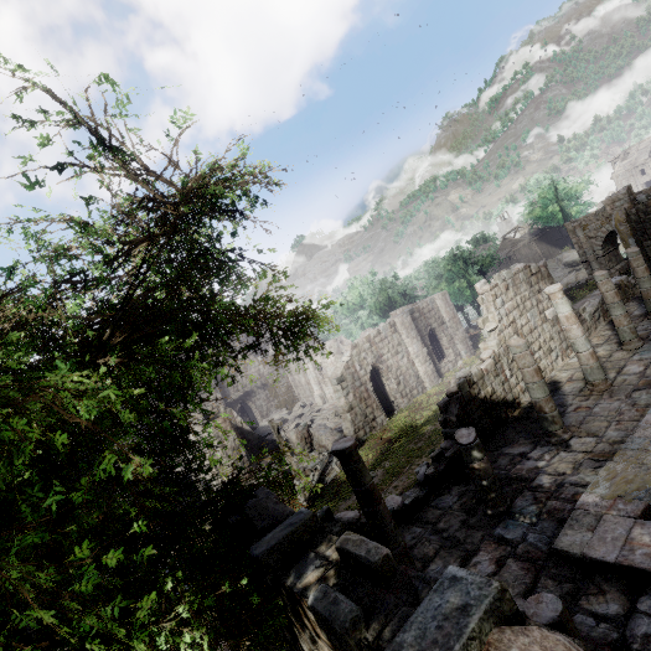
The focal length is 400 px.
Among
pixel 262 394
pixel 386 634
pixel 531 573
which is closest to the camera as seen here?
pixel 386 634

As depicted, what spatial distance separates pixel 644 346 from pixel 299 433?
2017cm

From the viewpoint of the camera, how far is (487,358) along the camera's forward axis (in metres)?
15.6

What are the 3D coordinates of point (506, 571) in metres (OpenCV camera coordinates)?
(3.93, 5.36, 8.75)

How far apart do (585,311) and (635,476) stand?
13.9 metres

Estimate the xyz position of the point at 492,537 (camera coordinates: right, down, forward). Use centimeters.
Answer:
(411, 522, 988)

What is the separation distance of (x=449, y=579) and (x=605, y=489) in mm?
8788

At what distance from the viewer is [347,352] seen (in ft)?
89.3

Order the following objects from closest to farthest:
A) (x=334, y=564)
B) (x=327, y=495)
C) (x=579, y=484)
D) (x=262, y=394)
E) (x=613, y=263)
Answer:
1. (x=334, y=564)
2. (x=579, y=484)
3. (x=327, y=495)
4. (x=613, y=263)
5. (x=262, y=394)

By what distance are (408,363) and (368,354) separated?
3655mm

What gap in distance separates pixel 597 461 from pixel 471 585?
1065 centimetres

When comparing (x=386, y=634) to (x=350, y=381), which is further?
(x=350, y=381)

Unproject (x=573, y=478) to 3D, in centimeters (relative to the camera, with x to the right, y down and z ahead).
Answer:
(650, 402, 1061)

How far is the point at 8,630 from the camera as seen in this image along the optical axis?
5563 millimetres

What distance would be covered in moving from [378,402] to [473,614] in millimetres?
25197

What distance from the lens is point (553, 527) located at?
30.5 ft

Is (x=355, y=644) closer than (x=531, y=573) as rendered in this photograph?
Yes

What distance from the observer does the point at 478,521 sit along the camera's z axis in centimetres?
1068

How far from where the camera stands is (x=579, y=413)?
1347 centimetres

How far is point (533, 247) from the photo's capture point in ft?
247

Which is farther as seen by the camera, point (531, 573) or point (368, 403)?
point (368, 403)

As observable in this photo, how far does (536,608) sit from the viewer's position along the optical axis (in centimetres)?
598

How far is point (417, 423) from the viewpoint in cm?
2446
